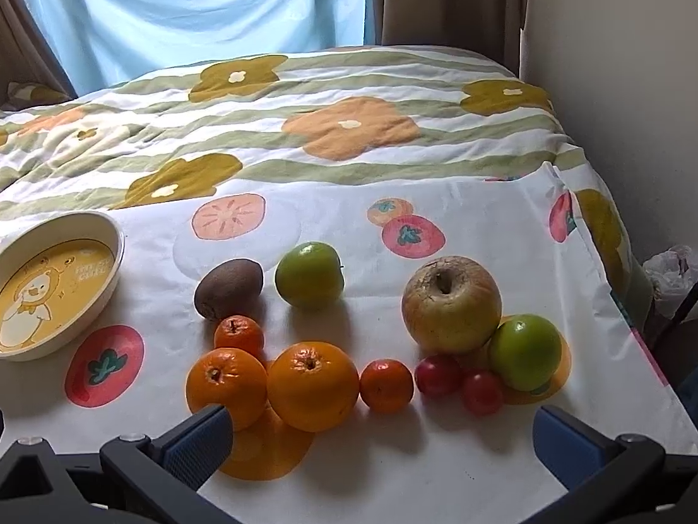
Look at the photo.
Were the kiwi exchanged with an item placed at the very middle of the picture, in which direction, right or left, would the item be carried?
left

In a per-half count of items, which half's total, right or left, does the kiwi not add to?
right

